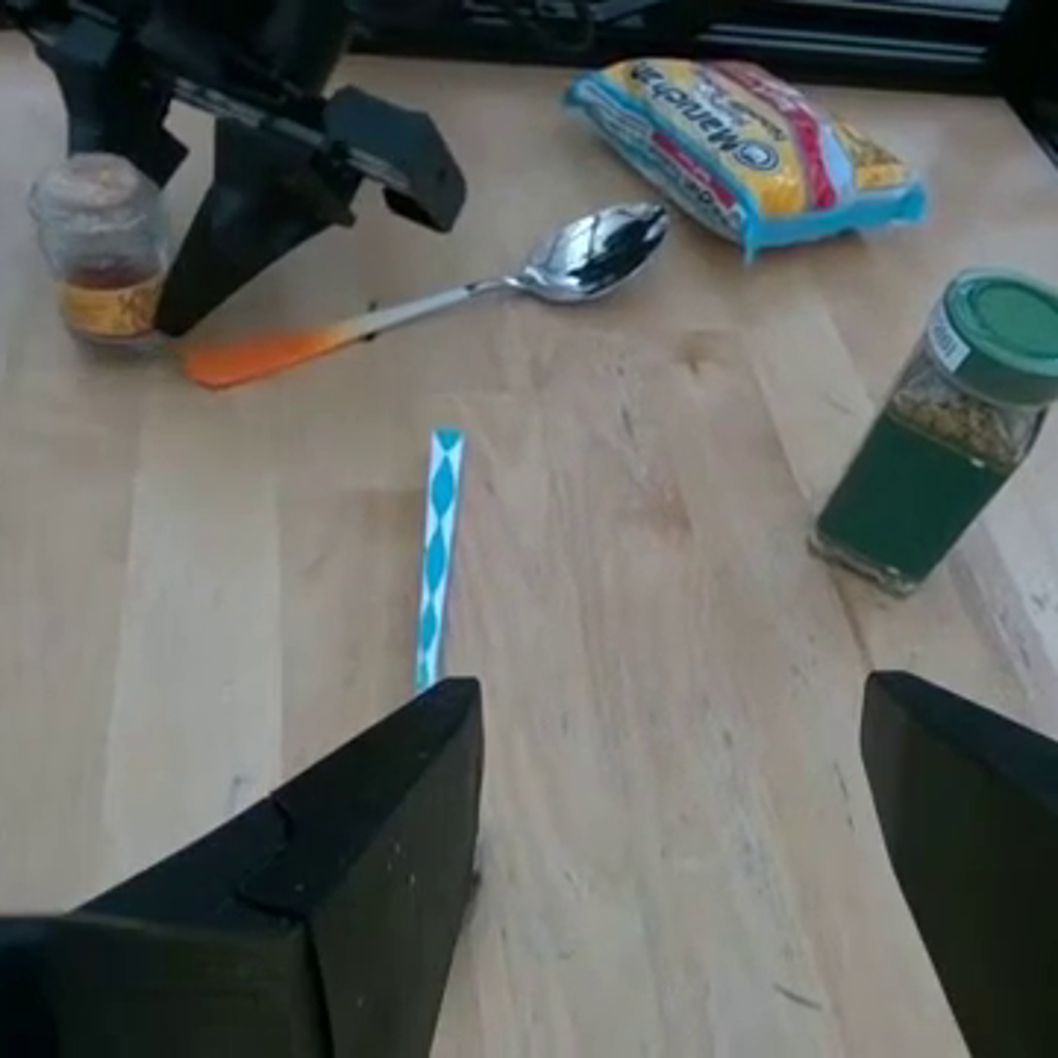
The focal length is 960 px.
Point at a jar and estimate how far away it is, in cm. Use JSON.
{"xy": [1003, 354], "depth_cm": 25.7}
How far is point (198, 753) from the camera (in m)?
0.264
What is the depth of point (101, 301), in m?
0.320
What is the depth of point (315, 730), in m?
0.274
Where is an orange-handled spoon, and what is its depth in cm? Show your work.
Pixel: (601, 251)
Edge pixels: (208, 387), (664, 231)
Span in pixels = √((664 - 208)² + (387 - 231)²) = 482 px
True span ≈ 19.1 cm
Distance = focal length × true span / span in pixels = 960 × 19.1 / 482 = 38.0 cm
